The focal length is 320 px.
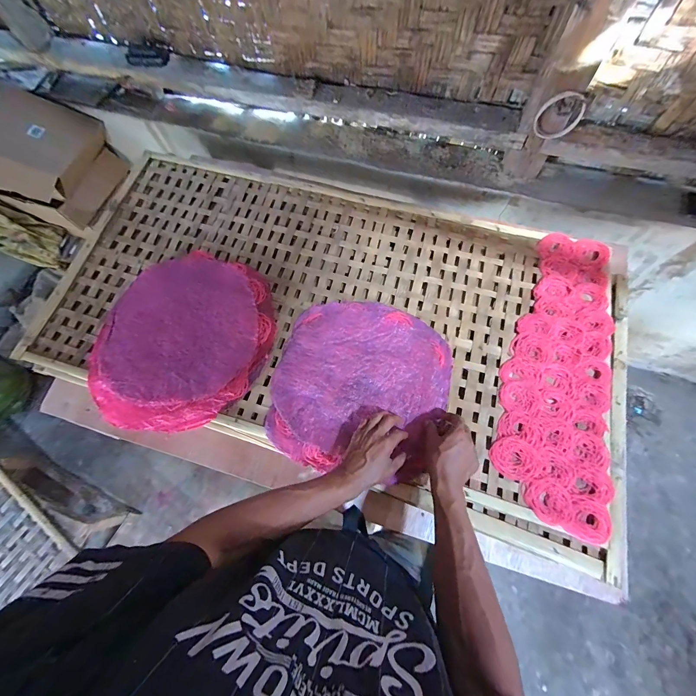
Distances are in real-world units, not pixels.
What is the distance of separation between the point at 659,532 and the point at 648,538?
0.136 ft

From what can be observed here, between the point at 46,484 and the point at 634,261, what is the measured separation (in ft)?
6.92

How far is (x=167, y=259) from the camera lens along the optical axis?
0.75 metres

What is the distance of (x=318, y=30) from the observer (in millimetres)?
683

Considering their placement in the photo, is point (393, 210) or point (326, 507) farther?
point (393, 210)

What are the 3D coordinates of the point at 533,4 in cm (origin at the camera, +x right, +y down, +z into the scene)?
(33.2, -61.2, 56.6)

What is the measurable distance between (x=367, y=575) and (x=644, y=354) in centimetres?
138.9

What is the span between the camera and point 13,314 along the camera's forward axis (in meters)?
1.39

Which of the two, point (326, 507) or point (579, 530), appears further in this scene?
point (579, 530)

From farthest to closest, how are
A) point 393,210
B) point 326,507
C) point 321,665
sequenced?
point 393,210
point 326,507
point 321,665

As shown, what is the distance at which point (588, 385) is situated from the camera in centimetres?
60.6

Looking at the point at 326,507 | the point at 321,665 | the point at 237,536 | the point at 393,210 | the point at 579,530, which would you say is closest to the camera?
the point at 321,665

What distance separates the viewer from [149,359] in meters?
0.63

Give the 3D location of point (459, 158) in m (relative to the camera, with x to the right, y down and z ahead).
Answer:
(0.285, -0.488, 0.815)

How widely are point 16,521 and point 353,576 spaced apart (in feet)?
3.78

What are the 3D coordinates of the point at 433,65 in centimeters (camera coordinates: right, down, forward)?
(18.7, -61.9, 69.4)

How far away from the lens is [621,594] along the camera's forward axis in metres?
0.52

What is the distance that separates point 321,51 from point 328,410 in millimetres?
802

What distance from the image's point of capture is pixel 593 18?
0.51 metres

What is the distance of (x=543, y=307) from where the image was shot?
671mm

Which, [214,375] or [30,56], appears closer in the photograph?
[214,375]

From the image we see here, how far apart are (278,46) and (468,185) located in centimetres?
54.6

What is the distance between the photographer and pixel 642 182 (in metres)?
0.77
